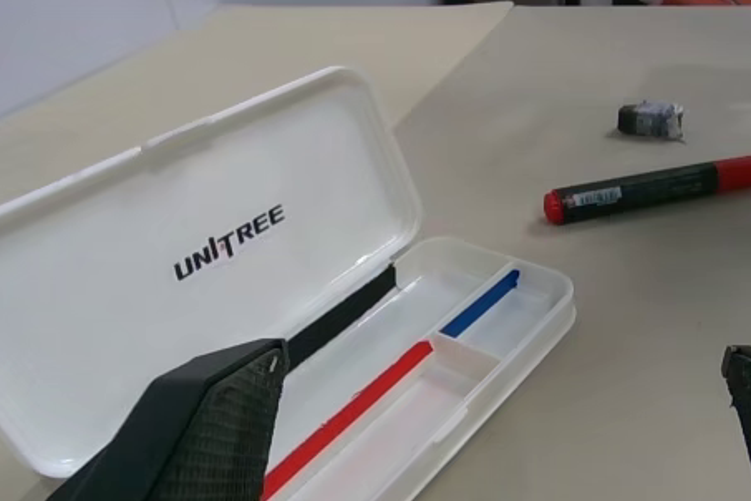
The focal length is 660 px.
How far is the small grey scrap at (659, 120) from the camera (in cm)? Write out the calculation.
Actual span ≈ 3.9 cm
Edges: (619, 117), (682, 122)
Span in pixels = sqrt((682 - 619)^2 + (122 - 117)^2) = 63 px
Distance = focal length * actual span / span in pixels = 660 * 3.9 / 63 = 40.9 cm
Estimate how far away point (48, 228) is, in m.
0.187
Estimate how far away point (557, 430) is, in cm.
23.8
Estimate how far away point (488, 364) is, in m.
0.247
